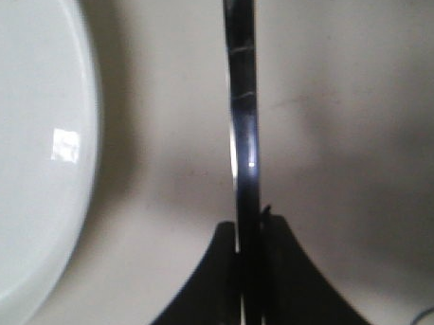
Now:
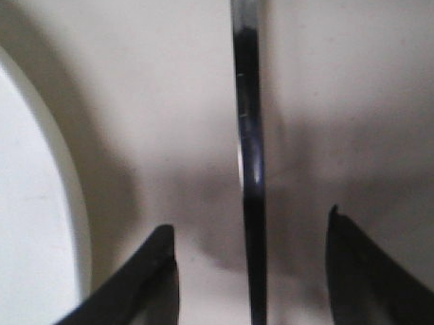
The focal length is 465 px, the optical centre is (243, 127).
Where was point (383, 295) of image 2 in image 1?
on the gripper
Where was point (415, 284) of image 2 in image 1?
on the gripper
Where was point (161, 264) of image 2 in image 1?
on the gripper
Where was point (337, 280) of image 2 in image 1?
on the gripper
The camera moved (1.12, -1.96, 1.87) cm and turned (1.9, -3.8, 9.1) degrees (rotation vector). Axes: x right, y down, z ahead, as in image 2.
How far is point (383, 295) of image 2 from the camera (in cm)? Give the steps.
Match in image 1: it moves with the camera, so can't triangulate
Depth ≈ 7.9 cm
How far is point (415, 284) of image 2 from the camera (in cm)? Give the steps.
Match in image 1: it moves with the camera, so can't triangulate
Depth ≈ 8.2 cm
